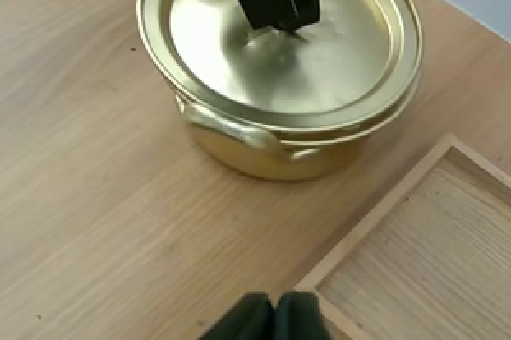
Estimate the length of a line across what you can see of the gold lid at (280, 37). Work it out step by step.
True size ≈ 16.9 cm
Edges: (145, 44), (419, 30)
Size in pixels = √((419 − 145)² + (44 − 30)²) = 274 px
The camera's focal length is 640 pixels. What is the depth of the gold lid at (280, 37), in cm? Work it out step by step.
Depth = focal length × true size / size in pixels = 640 × 16.9 / 274 = 39.5 cm
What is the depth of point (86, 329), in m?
0.330
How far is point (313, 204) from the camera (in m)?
0.405
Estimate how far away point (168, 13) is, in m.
0.377
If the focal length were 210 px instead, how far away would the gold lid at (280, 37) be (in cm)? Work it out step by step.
Depth = focal length × true size / size in pixels = 210 × 16.9 / 274 = 13.0 cm
